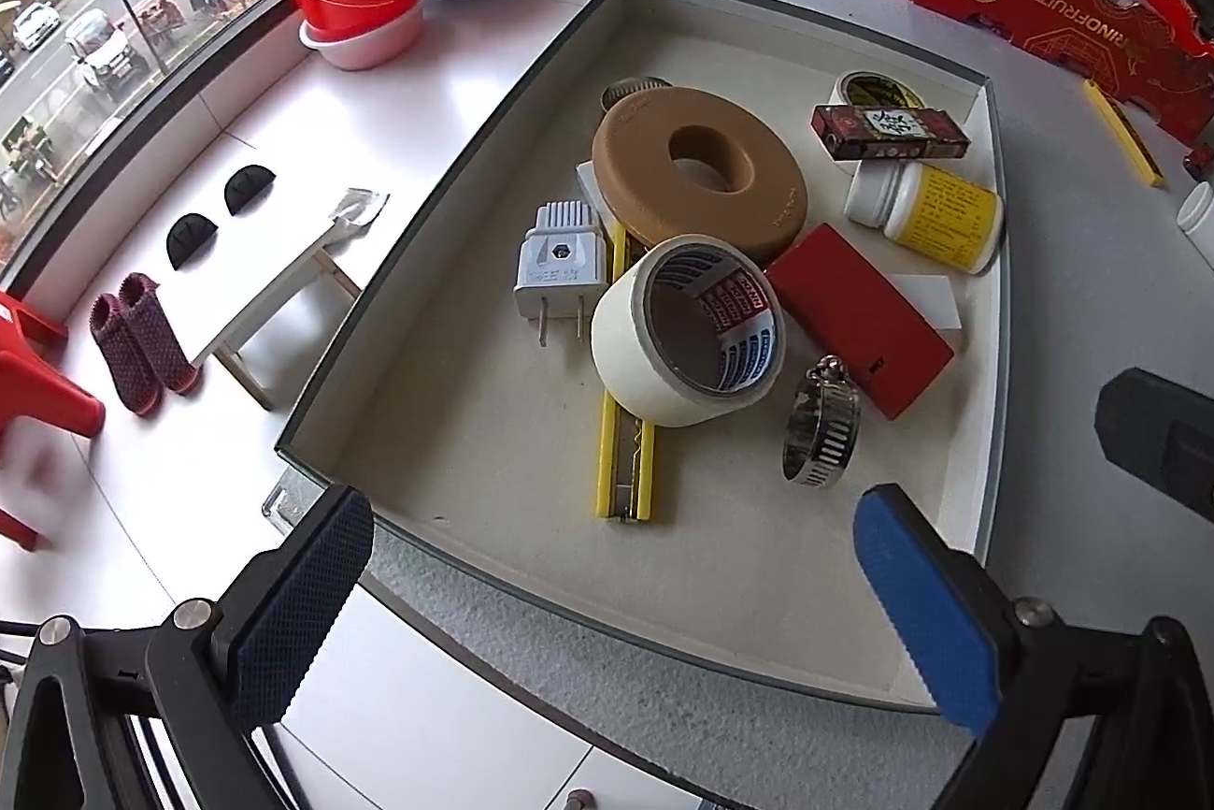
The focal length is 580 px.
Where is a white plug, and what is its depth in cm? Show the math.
Pixel: (562, 268)
Opposite edges: (517, 270), (608, 270)
Size in the image = 608 - 517 = 91 px
Actual size ~ 3.0 cm
Distance from the camera = focal length * actual size / size in the image = 580 * 3.0 / 91 = 19.1 cm
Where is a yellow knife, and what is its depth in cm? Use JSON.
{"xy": [624, 470], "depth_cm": 17.0}
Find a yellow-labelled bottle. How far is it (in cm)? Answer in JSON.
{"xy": [926, 217], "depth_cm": 18.8}
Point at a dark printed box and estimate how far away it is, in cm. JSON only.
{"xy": [891, 133], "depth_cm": 18.8}
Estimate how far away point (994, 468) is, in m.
0.143
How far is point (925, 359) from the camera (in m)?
0.170
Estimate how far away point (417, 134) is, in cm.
102.2
